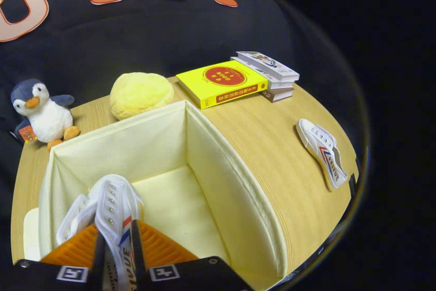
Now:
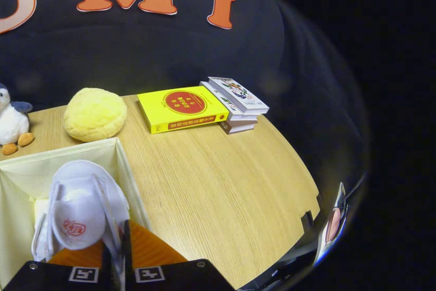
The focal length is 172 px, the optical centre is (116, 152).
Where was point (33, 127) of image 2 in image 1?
[76, 121]
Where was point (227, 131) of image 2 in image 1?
[271, 100]
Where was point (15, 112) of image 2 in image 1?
[56, 106]
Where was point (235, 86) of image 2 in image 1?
[263, 57]
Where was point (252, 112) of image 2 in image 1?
[287, 79]
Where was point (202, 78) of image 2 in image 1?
[230, 54]
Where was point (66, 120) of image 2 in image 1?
[113, 105]
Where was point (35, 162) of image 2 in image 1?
[98, 139]
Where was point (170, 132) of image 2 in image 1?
[219, 105]
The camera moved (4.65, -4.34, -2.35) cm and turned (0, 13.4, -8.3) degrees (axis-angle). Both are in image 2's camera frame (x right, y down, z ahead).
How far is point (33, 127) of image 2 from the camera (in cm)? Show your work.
Match in image 1: (76, 121)
Lens distortion: too large to triangulate
Estimated depth ≈ 50.1 cm
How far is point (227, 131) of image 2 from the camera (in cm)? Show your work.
Match in image 1: (271, 100)
Lens distortion: too large to triangulate
Estimated depth ≈ 47.2 cm
